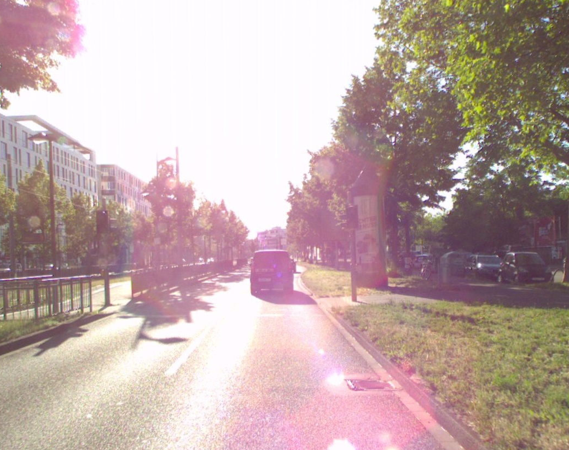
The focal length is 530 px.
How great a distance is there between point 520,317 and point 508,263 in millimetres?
14590

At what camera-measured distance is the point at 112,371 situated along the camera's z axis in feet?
24.0

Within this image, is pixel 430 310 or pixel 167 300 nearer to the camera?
pixel 430 310

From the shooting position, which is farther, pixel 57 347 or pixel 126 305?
pixel 126 305

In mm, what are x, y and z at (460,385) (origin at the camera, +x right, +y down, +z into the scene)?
(1851, 1669, 5560)

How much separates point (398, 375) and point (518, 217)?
55.7 meters

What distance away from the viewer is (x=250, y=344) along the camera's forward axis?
31.3ft

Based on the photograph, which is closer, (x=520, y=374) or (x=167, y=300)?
(x=520, y=374)

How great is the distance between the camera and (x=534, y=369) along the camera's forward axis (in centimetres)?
610

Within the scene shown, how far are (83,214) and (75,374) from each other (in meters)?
42.9

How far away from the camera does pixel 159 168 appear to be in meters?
26.0

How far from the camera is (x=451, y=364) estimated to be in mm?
6584

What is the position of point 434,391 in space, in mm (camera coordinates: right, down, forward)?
(1597, 1752, 5630)

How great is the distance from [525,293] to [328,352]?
38.4ft

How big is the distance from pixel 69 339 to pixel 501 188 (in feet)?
170

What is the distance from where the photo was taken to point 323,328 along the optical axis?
11.5 m

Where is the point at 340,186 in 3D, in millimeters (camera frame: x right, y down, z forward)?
(2958, -1978, 28645)

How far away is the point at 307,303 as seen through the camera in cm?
1753

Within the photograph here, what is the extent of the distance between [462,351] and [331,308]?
7767 mm

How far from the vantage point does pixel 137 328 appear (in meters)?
11.8

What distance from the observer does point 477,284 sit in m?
23.6

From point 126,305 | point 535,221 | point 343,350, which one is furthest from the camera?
point 535,221

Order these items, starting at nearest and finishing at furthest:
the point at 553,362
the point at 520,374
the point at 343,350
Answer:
the point at 520,374 → the point at 553,362 → the point at 343,350
